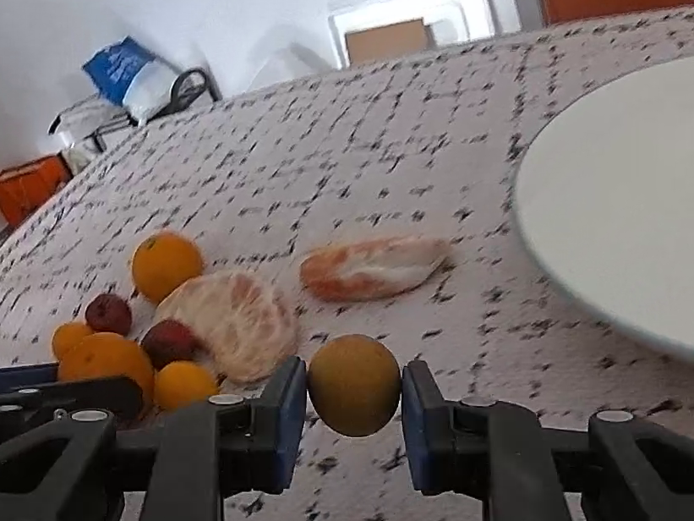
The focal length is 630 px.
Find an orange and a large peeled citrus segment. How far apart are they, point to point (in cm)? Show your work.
Orange: at (168, 260), depth ≈ 30.0 cm
Large peeled citrus segment: at (238, 314), depth ≈ 26.0 cm
Offset across the image ≈ 4.7 cm
Depth offset = 30.0 - 26.0 = 4.0 cm
Straight-line distance = sqrt(offset across the image^2 + depth offset^2) = sqrt(4.7^2 + 4.0^2) = 6.2 cm
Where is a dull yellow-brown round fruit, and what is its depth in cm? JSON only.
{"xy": [351, 375], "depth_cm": 12.3}
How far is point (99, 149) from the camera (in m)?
2.064
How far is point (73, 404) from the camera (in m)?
0.187
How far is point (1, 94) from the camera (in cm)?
225.0
